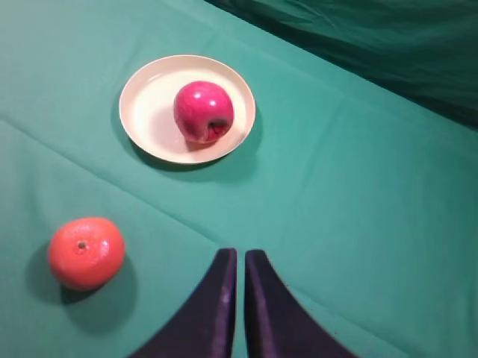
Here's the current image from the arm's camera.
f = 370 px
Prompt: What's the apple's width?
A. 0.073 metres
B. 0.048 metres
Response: A

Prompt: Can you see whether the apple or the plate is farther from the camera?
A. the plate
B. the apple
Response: A

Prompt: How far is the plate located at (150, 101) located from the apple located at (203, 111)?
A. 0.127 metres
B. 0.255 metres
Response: A

